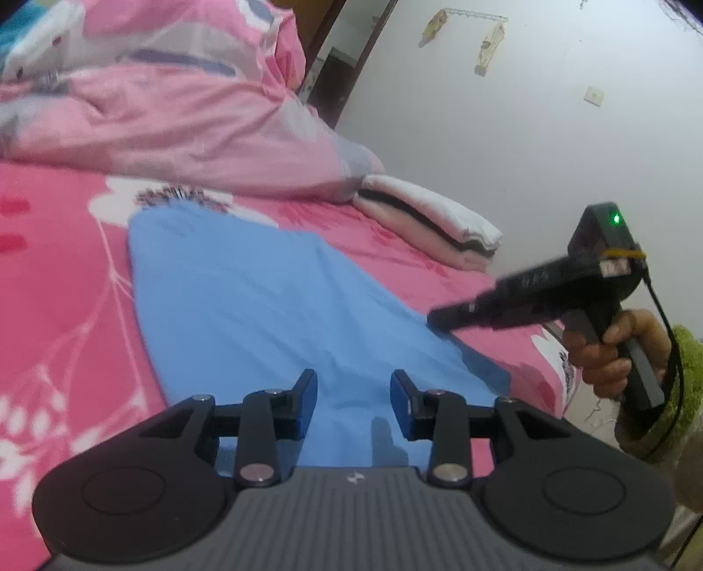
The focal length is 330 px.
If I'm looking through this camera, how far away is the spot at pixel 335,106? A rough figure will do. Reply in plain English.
It's 81 inches away.

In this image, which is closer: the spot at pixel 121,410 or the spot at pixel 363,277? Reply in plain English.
The spot at pixel 121,410.

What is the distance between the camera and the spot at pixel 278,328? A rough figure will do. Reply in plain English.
Close to 9 inches.

